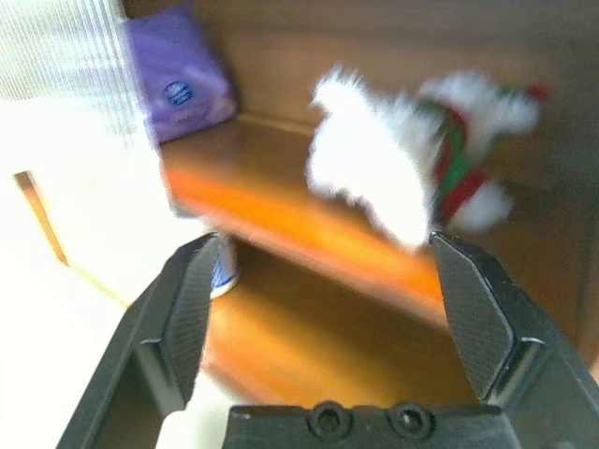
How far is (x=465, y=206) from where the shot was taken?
242 millimetres

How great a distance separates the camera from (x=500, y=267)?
3.39 inches

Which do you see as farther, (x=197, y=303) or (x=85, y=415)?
(x=197, y=303)

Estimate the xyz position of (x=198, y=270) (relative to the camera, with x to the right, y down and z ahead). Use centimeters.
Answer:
(-2.4, 1.2, 9.2)

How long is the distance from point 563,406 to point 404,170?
0.162m

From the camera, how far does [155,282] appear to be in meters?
0.084

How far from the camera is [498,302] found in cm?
7.7

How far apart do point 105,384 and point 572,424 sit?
0.264 ft

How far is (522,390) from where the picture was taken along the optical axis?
0.073 m

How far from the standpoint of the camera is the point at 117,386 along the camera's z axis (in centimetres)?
6.3

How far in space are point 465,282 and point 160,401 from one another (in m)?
0.075

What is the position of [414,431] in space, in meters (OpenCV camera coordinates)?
(0.021, 0.037, 0.064)

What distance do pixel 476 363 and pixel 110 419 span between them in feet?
0.250

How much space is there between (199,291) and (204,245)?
14 millimetres

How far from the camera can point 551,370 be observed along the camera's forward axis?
67 millimetres

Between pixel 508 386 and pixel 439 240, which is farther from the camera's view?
pixel 439 240

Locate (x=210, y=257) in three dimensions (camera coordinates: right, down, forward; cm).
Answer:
(-2.3, 0.9, 10.2)

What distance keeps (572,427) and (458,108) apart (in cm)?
24.7

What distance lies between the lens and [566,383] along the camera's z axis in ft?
0.211

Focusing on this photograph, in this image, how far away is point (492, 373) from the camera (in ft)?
0.255
